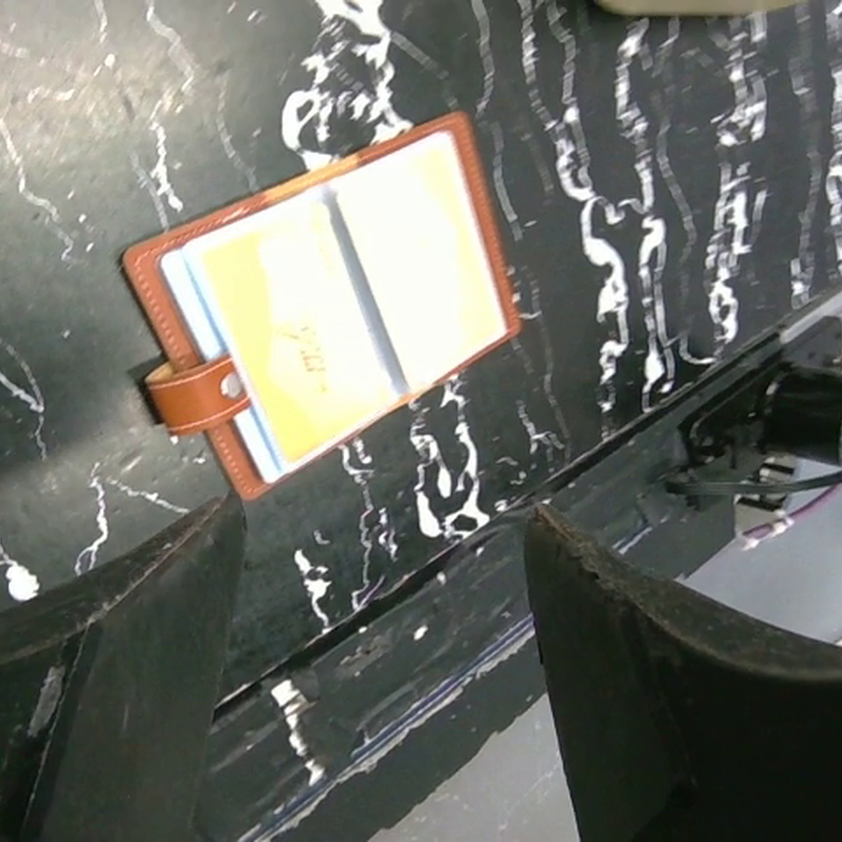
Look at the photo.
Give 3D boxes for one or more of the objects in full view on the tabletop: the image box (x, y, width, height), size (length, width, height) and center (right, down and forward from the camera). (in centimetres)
brown leather notebook: [123, 112, 398, 388], [16.8, 9.9, 1.9], [-2.8, -4.7, 27.2] cm

